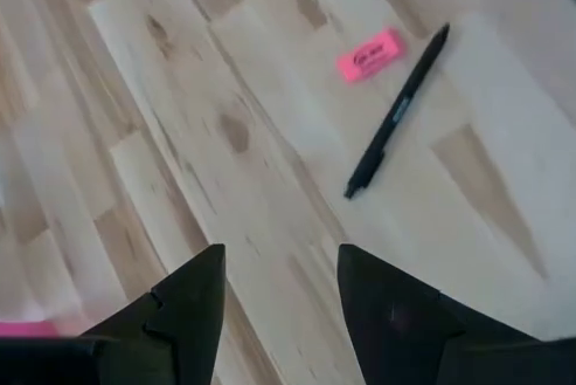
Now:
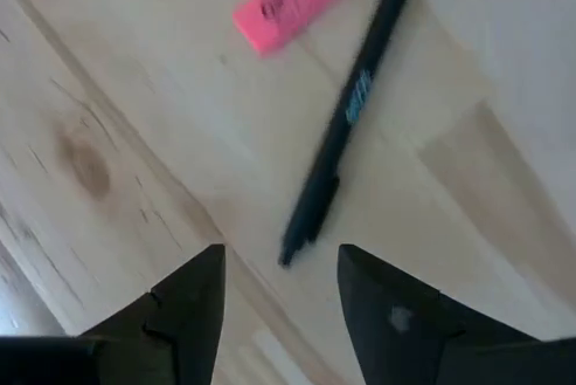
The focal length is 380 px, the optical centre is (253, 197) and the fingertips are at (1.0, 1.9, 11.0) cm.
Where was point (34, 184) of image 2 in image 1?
[200, 140]
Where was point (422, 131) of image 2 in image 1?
[434, 133]
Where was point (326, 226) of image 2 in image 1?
[374, 180]
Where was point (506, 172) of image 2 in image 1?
[479, 163]
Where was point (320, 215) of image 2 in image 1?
[371, 173]
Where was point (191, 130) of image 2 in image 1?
[302, 119]
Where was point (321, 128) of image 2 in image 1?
[378, 124]
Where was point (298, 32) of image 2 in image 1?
[371, 74]
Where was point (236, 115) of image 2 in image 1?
[330, 113]
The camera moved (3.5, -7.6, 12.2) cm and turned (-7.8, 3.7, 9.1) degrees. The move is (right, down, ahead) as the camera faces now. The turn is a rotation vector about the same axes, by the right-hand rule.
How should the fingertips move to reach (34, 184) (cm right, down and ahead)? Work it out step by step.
In image 1: (200, 140)
Lens distortion: small
Corrected for the turn = (200, 140) rotated by (7.8, -3.7, -9.1) degrees = (160, 96)
Shift in x = 160 - 34 = 126 px
Pixels from centre = 160 - 253 = -93 px
Depth = (focal length × move right - pixels from centre × move ahead) / shift = (380 × 3.5 - (-93) × 12.2) / 126 = (1330 - (-1134.6)) / 126 = 2464.6 / 126 = 19.6 cm
Right of the camera ≈ -11.5 cm
Down from the camera ≈ -0.7 cm
Offset = (right, down, depth) - fingertips = (-11.5, -0.7, 19.6) - (1.0, 1.9, 11.0) = (-12.5, -2.6, 8.6) cm
Between the fingers? no
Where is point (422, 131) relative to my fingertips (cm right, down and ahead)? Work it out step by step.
In image 1: (434, 133)
Lens distortion: small
Corrected for the turn = (434, 133) rotated by (7.8, -3.7, -9.1) degrees = (394, 54)
Shift in y = 54 - 131 = -77 px
Pixels from centre = 54 - 197 = -143 px
Depth = (focal length × move down - pixels from centre × move ahead) / shift = (380 × (-7.6) - (-143) × 12.2) / (-77) = (-2888 - (-1744.6)) / (-77) = -1143.4 / (-77) = 14.8 cm
Right of the camera = (x - centre x) × depth / focal length = (422 - 253) × 14.8 / 380 = 6.6 cm
Down from the camera = (y - centre y) × depth / focal length = (131 - 197) × 14.8 / 380 = -2.6 cm
Offset = (right, down, depth) - fingertips = (6.6, -2.6, 14.8) - (1.0, 1.9, 11.0) = (5.6, -4.5, 3.8) cm
Between the fingers? no
